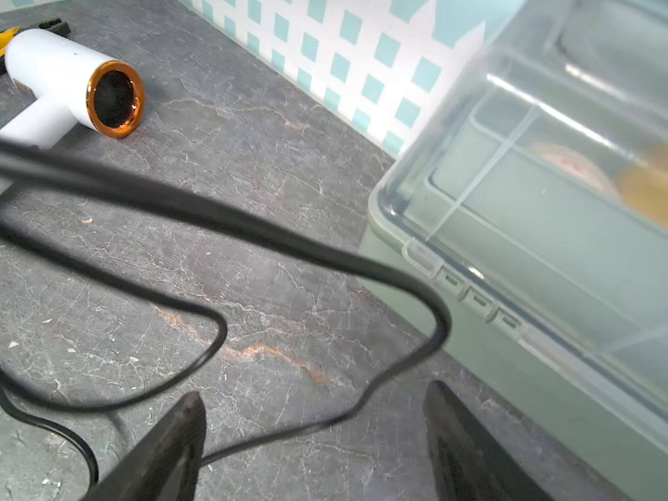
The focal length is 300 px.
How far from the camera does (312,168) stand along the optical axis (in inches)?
14.76

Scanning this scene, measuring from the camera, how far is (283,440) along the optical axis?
0.23 meters

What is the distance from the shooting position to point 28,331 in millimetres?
216

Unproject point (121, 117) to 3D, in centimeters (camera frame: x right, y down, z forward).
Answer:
(-24.8, -14.4, 32.2)

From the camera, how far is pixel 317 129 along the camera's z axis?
41.4cm

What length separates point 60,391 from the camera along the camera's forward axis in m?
0.20

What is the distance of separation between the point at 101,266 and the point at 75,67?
0.614ft

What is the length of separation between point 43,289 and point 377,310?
0.30 m

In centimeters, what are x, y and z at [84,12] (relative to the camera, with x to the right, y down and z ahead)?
(-39.2, -34.8, 42.4)

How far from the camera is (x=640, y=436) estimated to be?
208 millimetres

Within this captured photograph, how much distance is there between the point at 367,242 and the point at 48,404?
0.26 meters

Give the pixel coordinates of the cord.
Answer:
(241, 225)

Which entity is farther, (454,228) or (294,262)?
(294,262)

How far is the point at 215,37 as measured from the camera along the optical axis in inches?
18.39

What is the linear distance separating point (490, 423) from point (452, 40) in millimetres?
369

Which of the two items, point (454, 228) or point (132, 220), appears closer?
point (454, 228)

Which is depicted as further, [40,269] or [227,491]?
[40,269]

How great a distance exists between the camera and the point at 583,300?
0.18m
